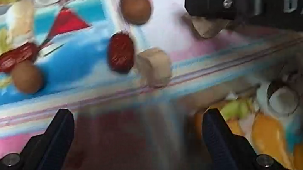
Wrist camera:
Q1. the dark red date at <120, 53>, width
In cm, please.
A1. 1.8

Q2. The length of the dark red date at <120, 53> is what (cm)?
A2. 2.7

Q3. What's the range from the camera to the dark red date at <120, 53> (cm)?
A3. 14.6

Q4. how far is it the dark red date at <120, 53> to the pale beige chunk at <154, 67>
In cm, please.
A4. 2.2

